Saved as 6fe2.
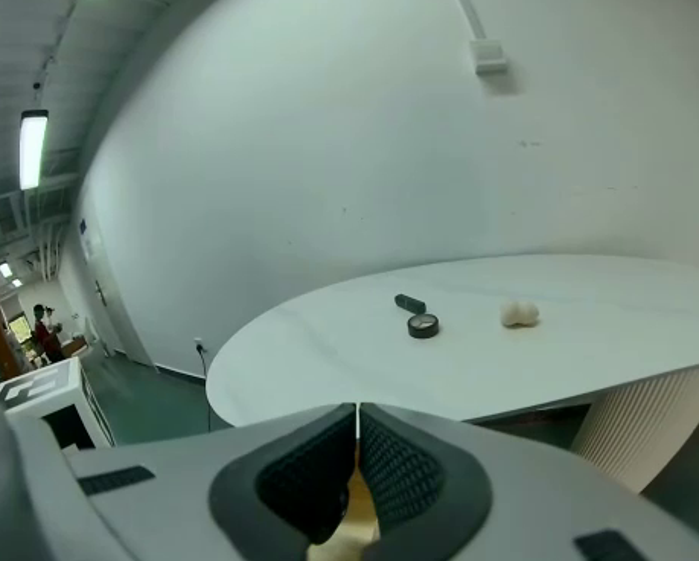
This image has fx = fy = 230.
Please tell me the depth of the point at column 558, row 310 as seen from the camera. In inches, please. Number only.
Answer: 11.5
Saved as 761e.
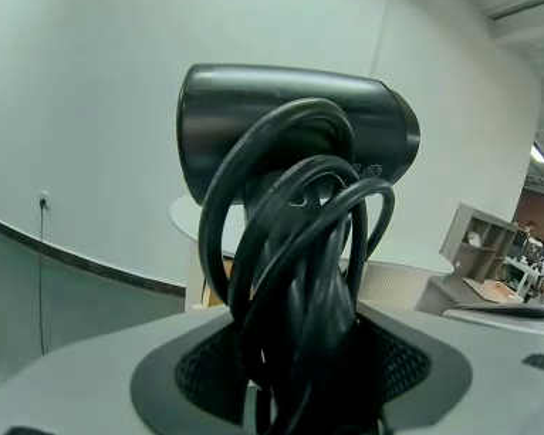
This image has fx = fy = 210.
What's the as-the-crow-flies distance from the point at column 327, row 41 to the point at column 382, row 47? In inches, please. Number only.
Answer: 13.6
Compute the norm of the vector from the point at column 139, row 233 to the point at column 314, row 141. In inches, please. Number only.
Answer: 52.9
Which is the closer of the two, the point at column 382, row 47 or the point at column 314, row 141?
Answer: point at column 314, row 141
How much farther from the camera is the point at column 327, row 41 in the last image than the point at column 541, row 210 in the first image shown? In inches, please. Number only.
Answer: 14.0
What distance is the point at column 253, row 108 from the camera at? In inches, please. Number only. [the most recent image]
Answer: 3.8
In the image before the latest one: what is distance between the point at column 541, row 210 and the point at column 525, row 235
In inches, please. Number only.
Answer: 3.5
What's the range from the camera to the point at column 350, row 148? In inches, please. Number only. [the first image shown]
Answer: 26.6
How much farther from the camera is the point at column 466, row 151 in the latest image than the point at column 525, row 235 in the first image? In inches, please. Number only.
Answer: 22.7
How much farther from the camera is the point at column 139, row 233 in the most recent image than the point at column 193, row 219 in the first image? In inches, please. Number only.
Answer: 6.1
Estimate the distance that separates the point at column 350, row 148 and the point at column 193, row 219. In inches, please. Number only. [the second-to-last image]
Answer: 34.3
